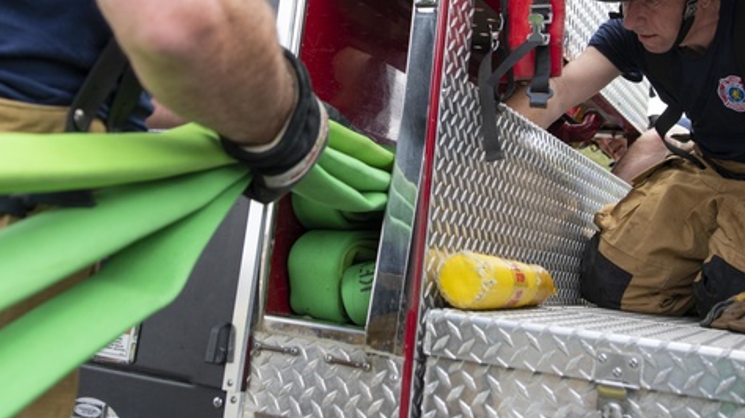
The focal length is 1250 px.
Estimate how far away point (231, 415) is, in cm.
167.0
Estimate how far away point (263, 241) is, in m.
1.733
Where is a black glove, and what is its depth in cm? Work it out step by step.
Pixel: (286, 143)
Edges: (255, 201), (313, 88)
Size in pixels = √((313 - 255)² + (201 - 88)²) = 127 px
True size ≈ 12.6 cm
Depth = focal length · true size / size in pixels = 1250 · 12.6 / 127 = 124.0 cm
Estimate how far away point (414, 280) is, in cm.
161.6
